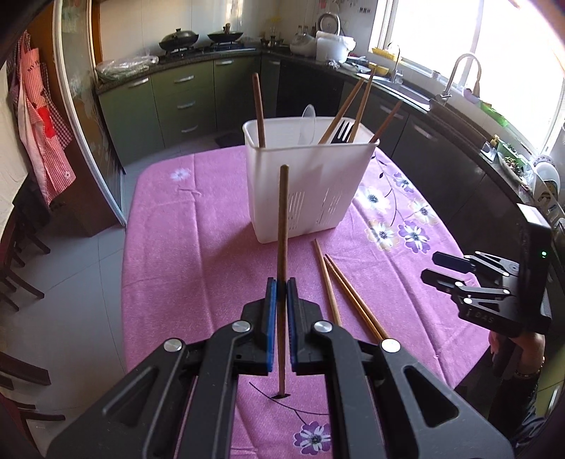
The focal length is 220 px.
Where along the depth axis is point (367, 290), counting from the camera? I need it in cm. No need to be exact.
28 cm
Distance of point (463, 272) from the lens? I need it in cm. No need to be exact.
20 cm
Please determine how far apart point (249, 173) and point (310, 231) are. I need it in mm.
133 mm
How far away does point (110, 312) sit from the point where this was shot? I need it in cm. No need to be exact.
82 cm
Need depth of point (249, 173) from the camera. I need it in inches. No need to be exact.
9 in
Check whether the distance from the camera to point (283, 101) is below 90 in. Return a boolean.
true
